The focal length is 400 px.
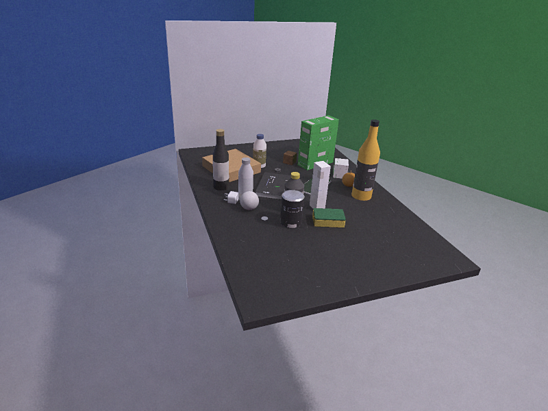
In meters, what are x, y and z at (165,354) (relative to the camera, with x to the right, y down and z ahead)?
(-0.543, 0.745, 2.006)

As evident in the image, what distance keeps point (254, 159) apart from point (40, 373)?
1.422 m

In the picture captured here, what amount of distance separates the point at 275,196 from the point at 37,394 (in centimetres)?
140.6

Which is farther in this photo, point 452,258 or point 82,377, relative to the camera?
point 82,377

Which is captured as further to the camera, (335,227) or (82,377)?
(82,377)

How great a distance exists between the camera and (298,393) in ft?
6.093

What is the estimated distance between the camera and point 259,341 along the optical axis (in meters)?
2.104

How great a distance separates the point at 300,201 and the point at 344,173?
0.447 metres

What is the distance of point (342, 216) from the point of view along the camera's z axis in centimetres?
135.7

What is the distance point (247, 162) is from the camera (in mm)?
1407

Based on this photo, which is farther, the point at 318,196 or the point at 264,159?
the point at 264,159

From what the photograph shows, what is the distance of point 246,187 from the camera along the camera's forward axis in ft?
4.739

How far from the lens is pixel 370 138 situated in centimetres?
142.4

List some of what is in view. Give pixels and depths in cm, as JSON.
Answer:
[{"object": "box", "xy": [319, 185], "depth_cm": 138.6}, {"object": "bottle", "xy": [259, 150], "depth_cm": 168.7}, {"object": "plug", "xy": [232, 197], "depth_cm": 144.0}, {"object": "sponge", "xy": [329, 218], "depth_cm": 134.2}]

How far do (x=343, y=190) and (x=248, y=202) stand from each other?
41.9 centimetres

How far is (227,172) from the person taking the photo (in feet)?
4.967

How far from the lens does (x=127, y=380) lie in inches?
73.68

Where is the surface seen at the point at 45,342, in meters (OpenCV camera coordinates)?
(-1.158, 0.693, 2.034)
